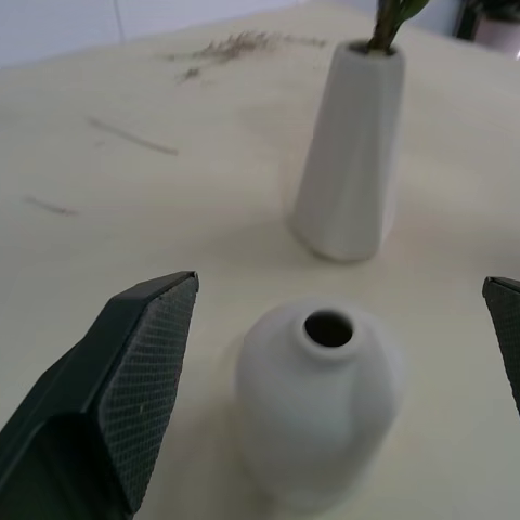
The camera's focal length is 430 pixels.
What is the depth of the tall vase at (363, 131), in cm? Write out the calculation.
Physical size ≈ 13.4 cm
Edge pixels: (331, 259), (384, 54)
Size in the image = √((384 − 331)² + (259 − 54)²) = 212 px
Distance from the camera = focal length × physical size / size in the image = 430 × 13.4 / 212 = 27.2 cm
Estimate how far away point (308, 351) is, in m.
0.14
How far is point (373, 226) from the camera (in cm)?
28.7
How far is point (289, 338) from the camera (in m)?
0.14
